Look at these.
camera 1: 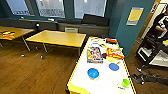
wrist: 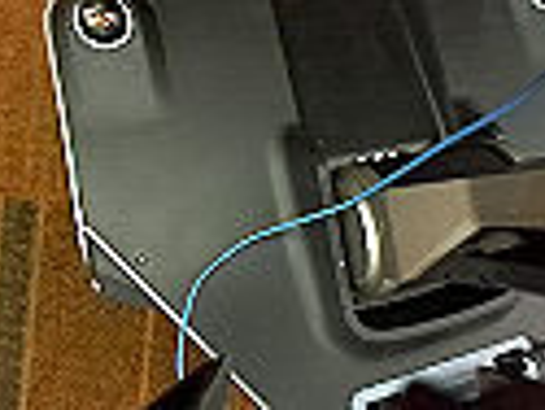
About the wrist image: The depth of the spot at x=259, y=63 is forty-two centimetres.
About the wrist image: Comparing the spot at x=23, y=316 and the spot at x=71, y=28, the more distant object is the spot at x=23, y=316.
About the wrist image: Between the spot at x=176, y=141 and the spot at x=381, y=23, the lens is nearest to the spot at x=176, y=141.
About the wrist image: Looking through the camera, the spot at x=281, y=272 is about thirty-nine centimetres away.
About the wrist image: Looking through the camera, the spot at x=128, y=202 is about thirty-eight centimetres away.
